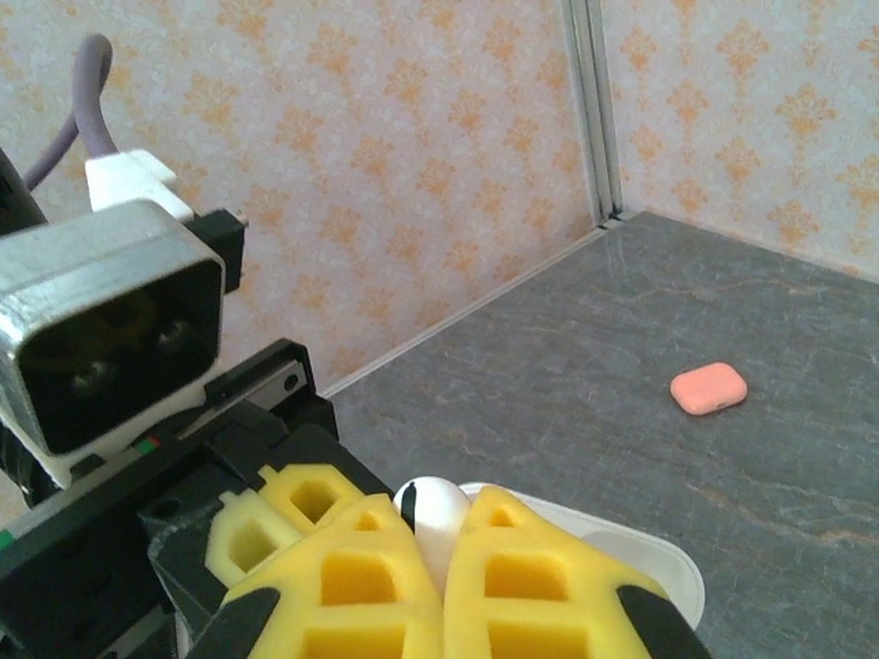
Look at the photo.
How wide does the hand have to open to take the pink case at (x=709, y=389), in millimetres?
Somewhere near 43 millimetres.
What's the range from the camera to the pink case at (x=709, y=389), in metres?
Around 0.479 metres.
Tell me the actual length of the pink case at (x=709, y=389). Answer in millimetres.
It comes to about 62 millimetres.
